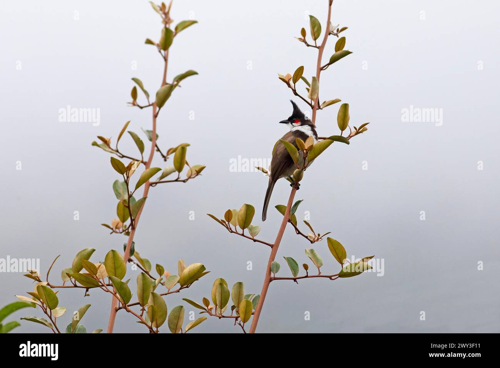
> Judging from the image, how far is the spot at pixel <221, 291> from the perched bird near <283, 155> (inches)?
12.5 inches
> I need the actual distance from the spot at pixel <145, 295> to the spot at pixel <115, 266>, not the on-screen one. [inches]
1.5 inches
> What depth would a depth sensor at the camera report for the spot at pixel <120, 289> (inches)?
19.4 inches
> Please compare the perched bird and the spot at pixel <145, 295> and say which is nearer to the camera.
the spot at pixel <145, 295>
> I want to know how far the spot at pixel <221, 291> is from the camera. [inches]
21.4 inches
> I'd like the distance from the camera to the spot at pixel <115, 266>. [inches]
19.8 inches
